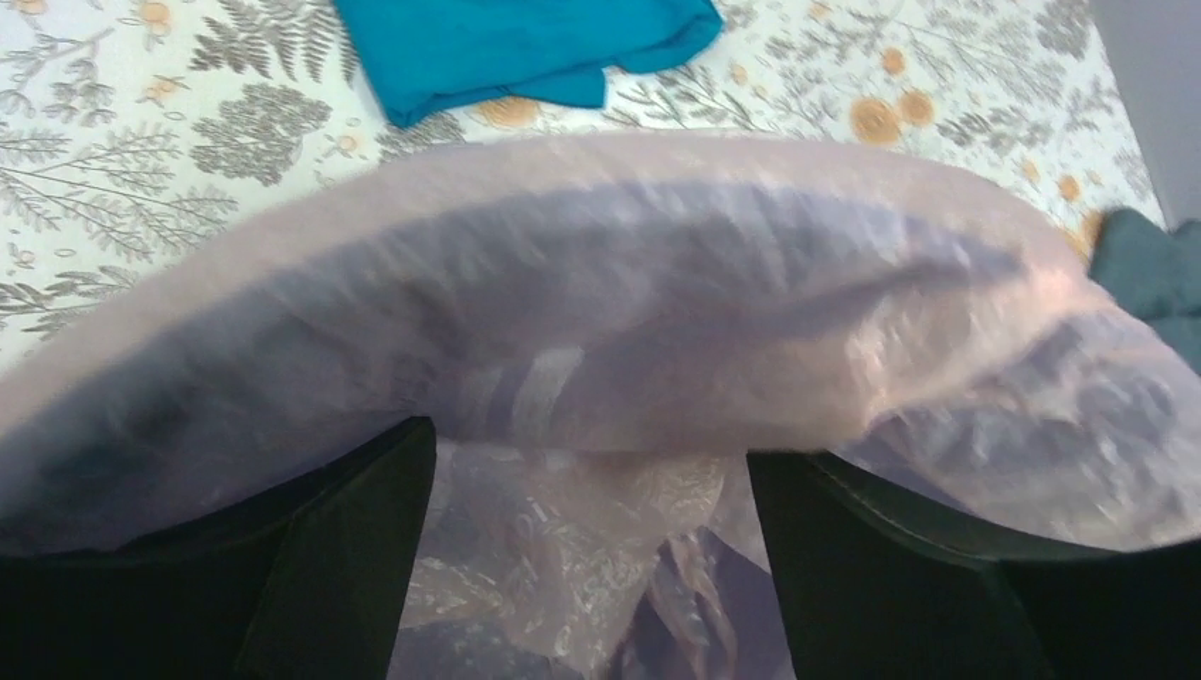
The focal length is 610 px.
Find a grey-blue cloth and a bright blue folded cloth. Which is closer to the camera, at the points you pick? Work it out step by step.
Grey-blue cloth: pixel (1153, 271), depth ≈ 45.6 cm
Bright blue folded cloth: pixel (526, 43), depth ≈ 36.4 cm
Comparison: 36.4 < 45.6
Answer: bright blue folded cloth
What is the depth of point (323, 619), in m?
0.09
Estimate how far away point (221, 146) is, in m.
0.33
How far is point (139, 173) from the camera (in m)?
0.32
